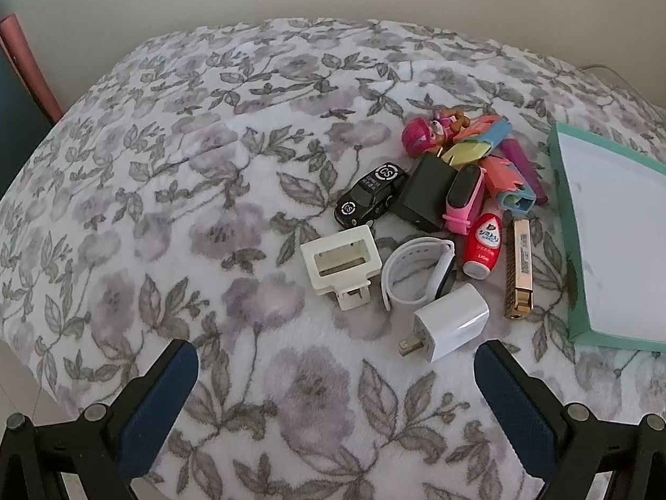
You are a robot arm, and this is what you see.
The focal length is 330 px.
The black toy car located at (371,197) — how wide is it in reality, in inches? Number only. 1.3
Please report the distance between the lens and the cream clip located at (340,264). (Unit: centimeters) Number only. 24.4
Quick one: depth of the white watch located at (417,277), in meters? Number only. 0.244
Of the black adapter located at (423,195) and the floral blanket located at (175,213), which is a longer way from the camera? floral blanket
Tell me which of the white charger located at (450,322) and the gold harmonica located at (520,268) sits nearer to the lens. white charger
